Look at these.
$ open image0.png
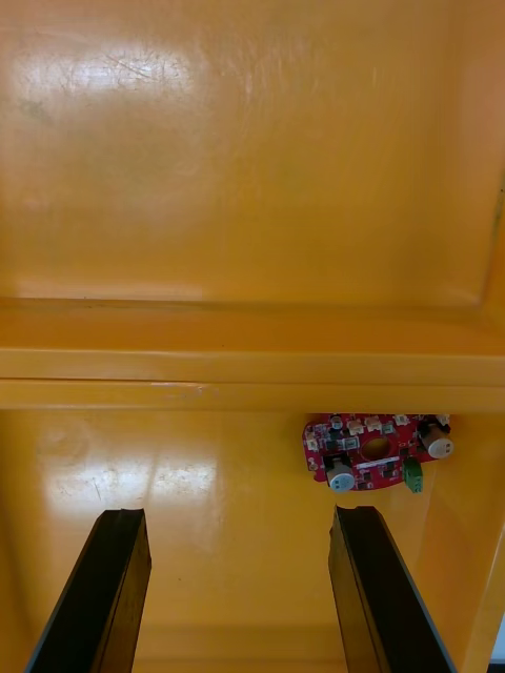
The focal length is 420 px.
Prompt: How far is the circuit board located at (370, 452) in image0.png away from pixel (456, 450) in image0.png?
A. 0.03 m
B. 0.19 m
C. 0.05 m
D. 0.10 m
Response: C. 0.05 m

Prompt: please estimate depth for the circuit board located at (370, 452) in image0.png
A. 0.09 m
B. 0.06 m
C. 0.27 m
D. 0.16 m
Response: C. 0.27 m

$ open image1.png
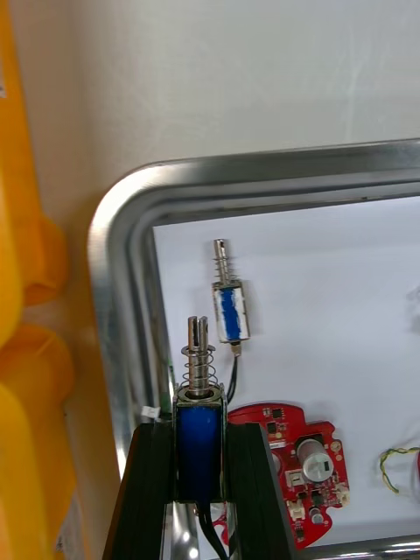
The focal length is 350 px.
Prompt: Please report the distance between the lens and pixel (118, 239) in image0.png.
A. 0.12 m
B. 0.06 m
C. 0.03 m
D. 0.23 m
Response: D. 0.23 m

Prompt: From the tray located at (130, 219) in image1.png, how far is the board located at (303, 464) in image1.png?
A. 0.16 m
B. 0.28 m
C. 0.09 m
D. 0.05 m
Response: A. 0.16 m

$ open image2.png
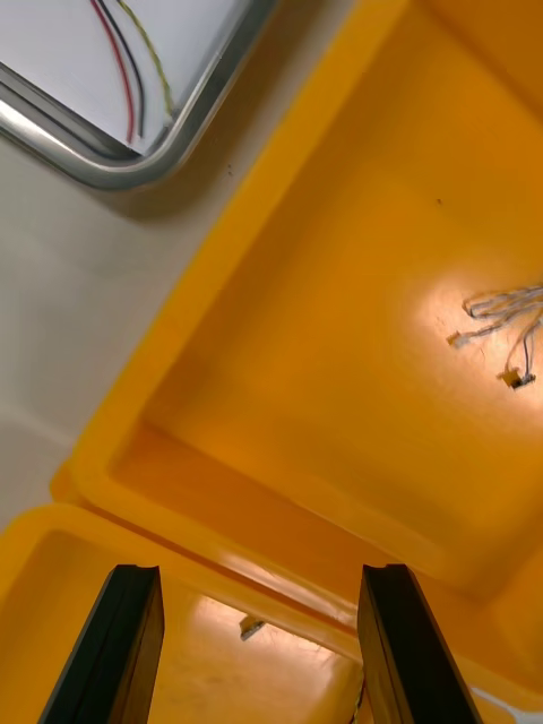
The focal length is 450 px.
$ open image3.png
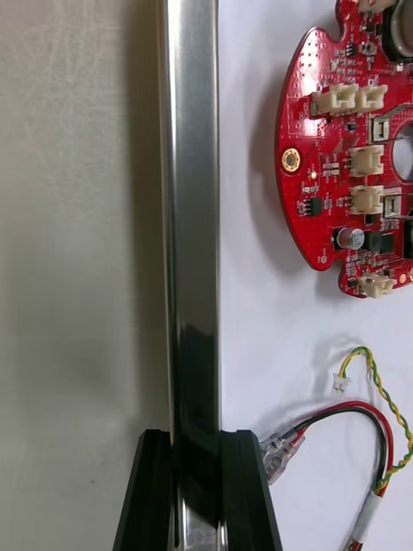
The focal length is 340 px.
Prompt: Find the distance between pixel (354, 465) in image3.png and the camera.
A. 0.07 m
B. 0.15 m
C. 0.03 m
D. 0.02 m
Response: B. 0.15 m

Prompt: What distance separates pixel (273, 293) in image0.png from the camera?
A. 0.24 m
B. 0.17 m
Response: A. 0.24 m

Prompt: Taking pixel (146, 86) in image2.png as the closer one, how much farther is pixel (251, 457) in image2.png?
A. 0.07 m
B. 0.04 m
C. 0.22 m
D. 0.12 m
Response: A. 0.07 m

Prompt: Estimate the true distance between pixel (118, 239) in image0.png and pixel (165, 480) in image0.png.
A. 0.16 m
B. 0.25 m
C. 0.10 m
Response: A. 0.16 m

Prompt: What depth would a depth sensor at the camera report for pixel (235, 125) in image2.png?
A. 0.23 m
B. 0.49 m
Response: A. 0.23 m

